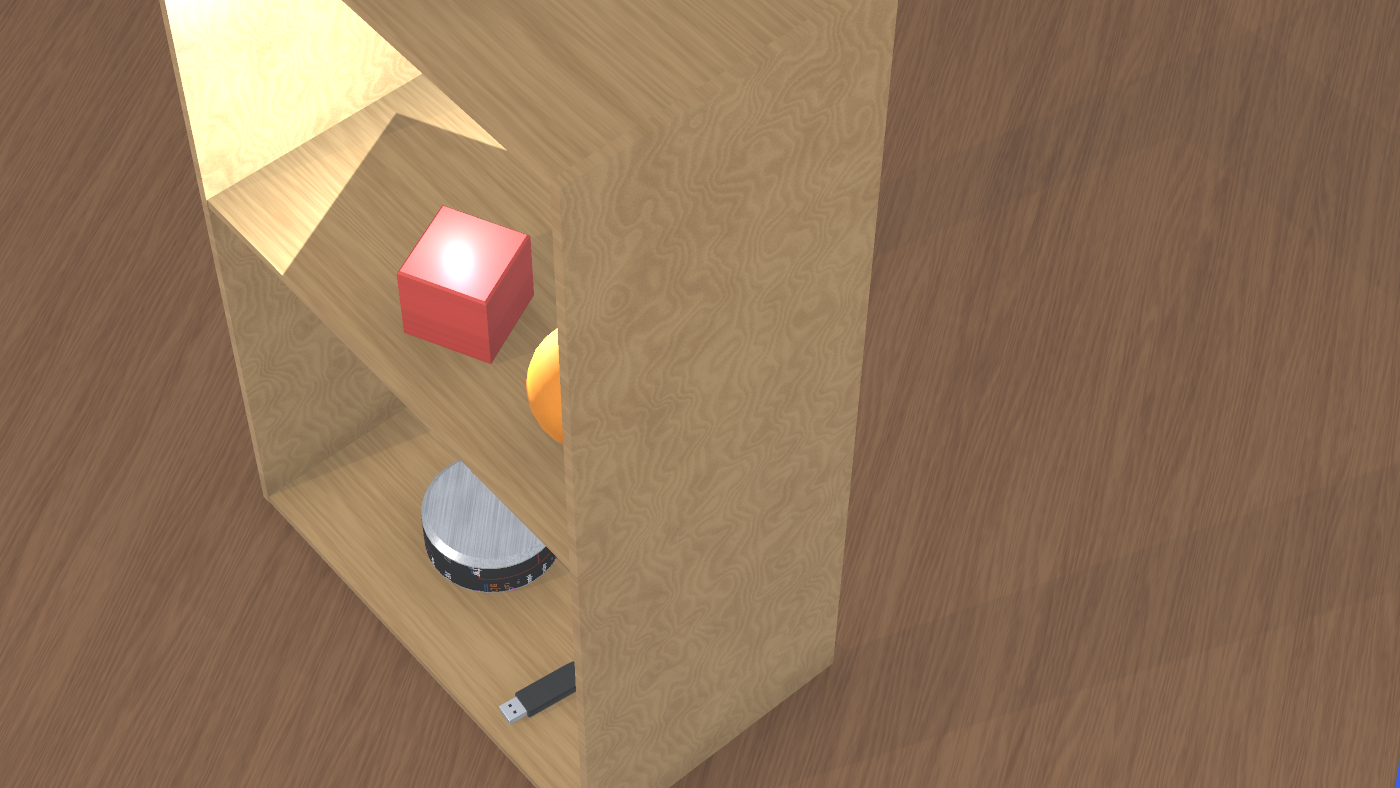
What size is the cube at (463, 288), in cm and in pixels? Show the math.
Real size ≈ 6.8 cm
Opposite edges: (442, 346), (488, 221)
Size in the image = √((488 - 442)² + (346 - 221)²) = 133 px
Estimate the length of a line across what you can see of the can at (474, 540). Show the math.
Real size ≈ 8.1 cm
Opposite edges: (426, 492), (520, 587)
Size in the image = √((520 - 426)² + (587 - 492)²) = 134 px
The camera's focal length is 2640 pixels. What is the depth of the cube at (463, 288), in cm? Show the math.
Distance from the camera = focal length · real size / size in the image = 2640 · 6.8 / 133 = 135.0 cm
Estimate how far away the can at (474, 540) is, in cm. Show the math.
Distance from the camera = focal length · real size / size in the image = 2640 · 8.1 / 134 = 159.6 cm
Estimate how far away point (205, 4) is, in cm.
131.6
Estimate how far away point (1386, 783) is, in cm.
152.7
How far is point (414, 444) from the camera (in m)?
1.658
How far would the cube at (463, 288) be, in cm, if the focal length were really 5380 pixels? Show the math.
Distance from the camera = focal length · real size / size in the image = 5380 · 6.8 / 133 = 275.1 cm
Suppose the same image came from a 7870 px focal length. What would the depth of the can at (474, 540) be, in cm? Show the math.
Distance from the camera = focal length · real size / size in the image = 7870 · 8.1 / 134 = 475.7 cm
